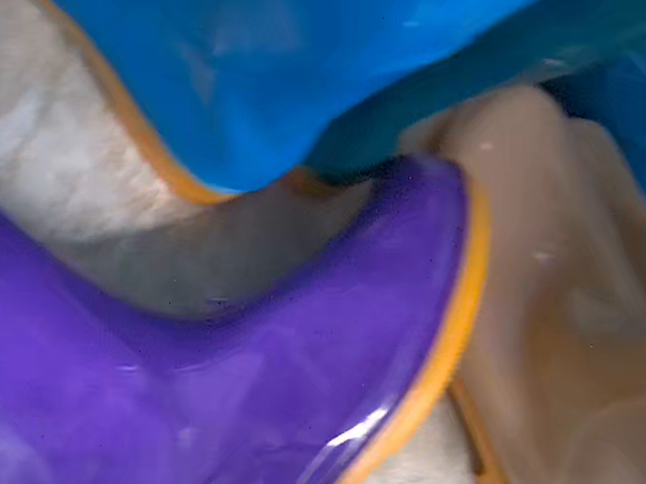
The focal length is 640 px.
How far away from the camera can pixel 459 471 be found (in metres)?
0.333

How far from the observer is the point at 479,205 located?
0.877ft

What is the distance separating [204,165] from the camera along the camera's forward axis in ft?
0.887

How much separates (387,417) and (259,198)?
126 millimetres

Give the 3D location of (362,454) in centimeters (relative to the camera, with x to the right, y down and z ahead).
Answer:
(1.4, 7.4, 23.4)

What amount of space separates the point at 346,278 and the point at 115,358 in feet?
0.299

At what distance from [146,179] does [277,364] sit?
110 mm

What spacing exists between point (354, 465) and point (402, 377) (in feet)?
0.115

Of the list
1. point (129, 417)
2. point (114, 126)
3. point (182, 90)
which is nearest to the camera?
point (129, 417)

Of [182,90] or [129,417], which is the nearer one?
[129,417]

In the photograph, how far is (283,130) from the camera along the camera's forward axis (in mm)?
239

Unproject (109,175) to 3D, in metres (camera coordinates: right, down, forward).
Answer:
(-0.097, -0.027, 0.284)

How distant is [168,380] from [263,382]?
0.035 metres

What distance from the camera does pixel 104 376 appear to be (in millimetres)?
214

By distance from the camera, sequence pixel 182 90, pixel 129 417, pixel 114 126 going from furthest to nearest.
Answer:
pixel 114 126 → pixel 182 90 → pixel 129 417

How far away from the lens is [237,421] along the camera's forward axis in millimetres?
231

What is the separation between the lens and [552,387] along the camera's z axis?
272 millimetres

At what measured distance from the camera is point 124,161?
0.289 metres

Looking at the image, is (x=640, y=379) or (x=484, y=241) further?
(x=484, y=241)

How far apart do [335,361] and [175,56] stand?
0.396ft

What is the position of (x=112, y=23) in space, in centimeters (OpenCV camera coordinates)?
(-8.4, -7.9, 25.6)

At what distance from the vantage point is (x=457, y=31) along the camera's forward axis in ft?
0.559
